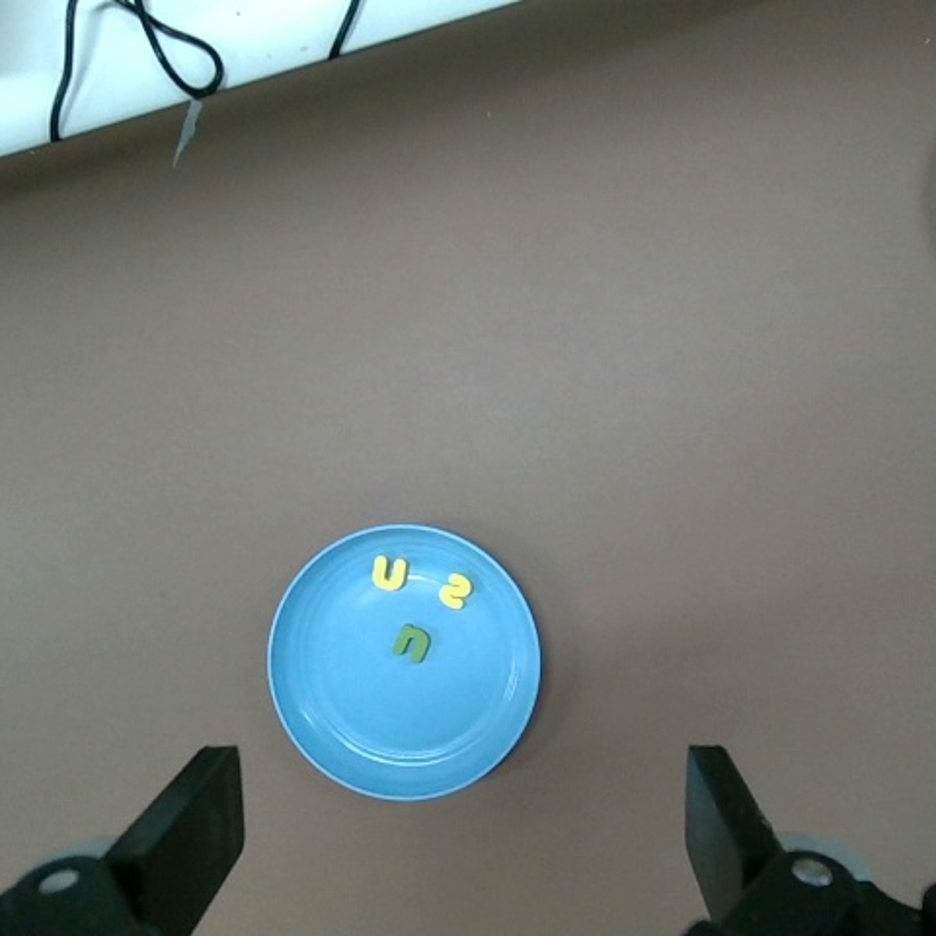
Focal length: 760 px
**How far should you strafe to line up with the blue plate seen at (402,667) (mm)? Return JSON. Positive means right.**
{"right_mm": -74}

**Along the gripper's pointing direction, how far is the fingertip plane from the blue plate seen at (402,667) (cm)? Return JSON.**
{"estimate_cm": 38.7}

